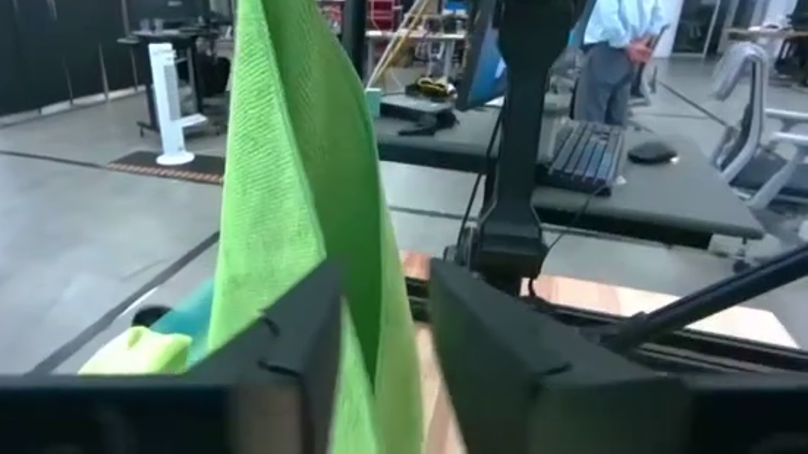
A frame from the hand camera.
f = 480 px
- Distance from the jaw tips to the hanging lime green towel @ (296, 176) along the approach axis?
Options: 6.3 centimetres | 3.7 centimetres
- 3.7 centimetres
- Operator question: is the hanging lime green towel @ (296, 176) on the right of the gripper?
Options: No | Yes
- No
